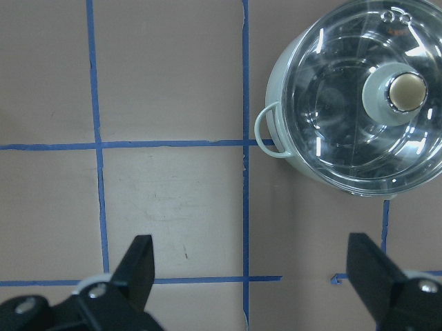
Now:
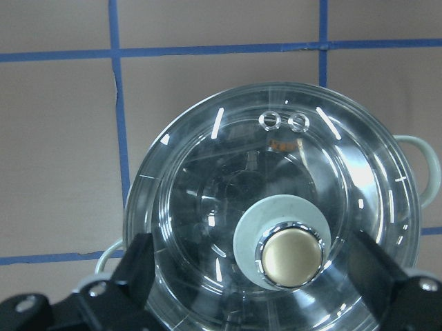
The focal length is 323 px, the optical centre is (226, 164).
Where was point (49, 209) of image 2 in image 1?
[188, 106]
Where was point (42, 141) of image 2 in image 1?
[187, 53]
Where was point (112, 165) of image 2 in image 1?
[237, 74]
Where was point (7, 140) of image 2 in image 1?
[162, 51]
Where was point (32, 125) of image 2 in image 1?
[181, 41]
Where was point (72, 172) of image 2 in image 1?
[207, 78]
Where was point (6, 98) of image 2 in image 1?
[163, 19]
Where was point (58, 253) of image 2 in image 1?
[192, 140]
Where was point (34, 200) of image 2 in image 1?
[178, 98]
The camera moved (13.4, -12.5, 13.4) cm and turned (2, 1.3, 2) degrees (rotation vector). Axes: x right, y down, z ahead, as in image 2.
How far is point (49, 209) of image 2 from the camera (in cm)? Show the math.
Match in image 1: (188, 106)
Lens distortion: small
Corrected for the turn = (188, 106) rotated by (-2, -1.3, -2) degrees = (179, 119)
Disparity in x = 179 - 49 = 130 px
Pixels from centre = 179 - 226 = -47 px
Depth = (focal length × move right - pixels from centre × move ahead) / disparity = (323 × 13.4 - (-47) × 13.4) / 130 = (4328.2 - (-629.8)) / 130 = 4958 / 130 = 38.1 cm
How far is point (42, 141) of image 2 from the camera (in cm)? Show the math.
Match in image 1: (187, 53)
Lens distortion: small
Corrected for the turn = (187, 53) rotated by (-2, -1.3, -2) degrees = (176, 67)
Disparity in x = 176 - 42 = 134 px
Pixels from centre = 176 - 226 = -50 px
Depth = (focal length × move right - pixels from centre × move ahead) / disparity = (323 × 13.4 - (-50) × 13.4) / 134 = (4328.2 - (-670)) / 134 = 4998.2 / 134 = 37.3 cm
